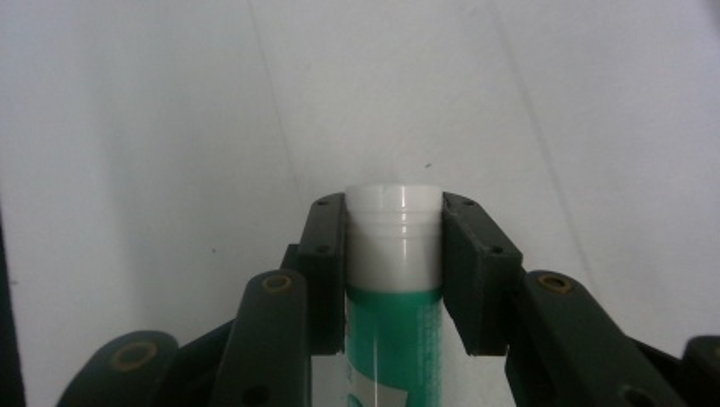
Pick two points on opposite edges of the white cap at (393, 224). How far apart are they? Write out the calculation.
Real size ≈ 2.5 cm
Endpoints: (393, 185), (393, 292)
Size in the image = 292 - 185 = 107 px
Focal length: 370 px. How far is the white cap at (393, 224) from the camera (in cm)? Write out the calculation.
Distance = focal length · real size / size in the image = 370 · 2.5 / 107 = 8.6 cm
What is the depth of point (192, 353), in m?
0.063
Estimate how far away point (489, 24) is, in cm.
14.4
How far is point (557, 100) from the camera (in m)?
0.138
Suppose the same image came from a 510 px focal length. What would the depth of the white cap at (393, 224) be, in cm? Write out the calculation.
Distance = focal length · real size / size in the image = 510 · 2.5 / 107 = 11.9 cm
